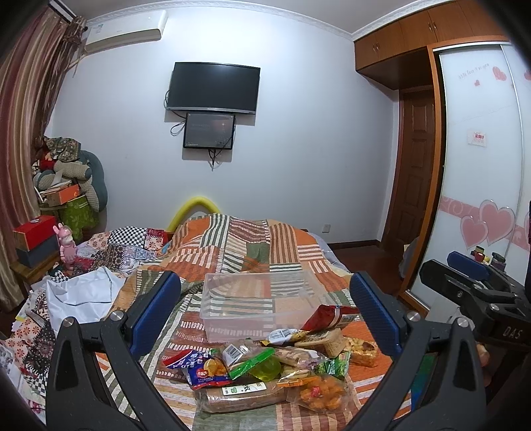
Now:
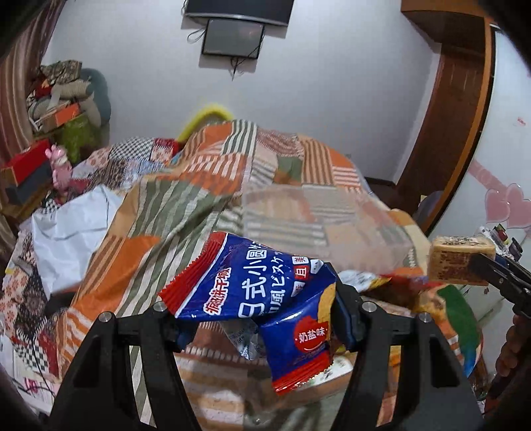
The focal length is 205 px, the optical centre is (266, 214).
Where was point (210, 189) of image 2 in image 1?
[187, 277]
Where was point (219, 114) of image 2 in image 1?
[202, 203]
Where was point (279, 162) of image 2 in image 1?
[248, 250]
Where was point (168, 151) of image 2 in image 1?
[159, 240]
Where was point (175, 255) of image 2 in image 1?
hidden
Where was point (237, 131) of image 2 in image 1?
[213, 225]
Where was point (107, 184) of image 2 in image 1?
[108, 266]
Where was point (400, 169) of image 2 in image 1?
[381, 226]
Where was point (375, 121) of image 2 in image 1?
[348, 188]
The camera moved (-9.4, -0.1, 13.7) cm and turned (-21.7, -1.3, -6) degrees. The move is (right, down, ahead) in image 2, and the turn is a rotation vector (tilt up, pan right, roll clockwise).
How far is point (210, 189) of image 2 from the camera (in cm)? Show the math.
In image 1: (187, 277)
Lens distortion: too large to triangulate
Depth by eye ≈ 37.0 cm
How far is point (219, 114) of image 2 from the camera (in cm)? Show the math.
In image 1: (202, 203)
Lens distortion: too large to triangulate
Depth by eye ≈ 136.5 cm
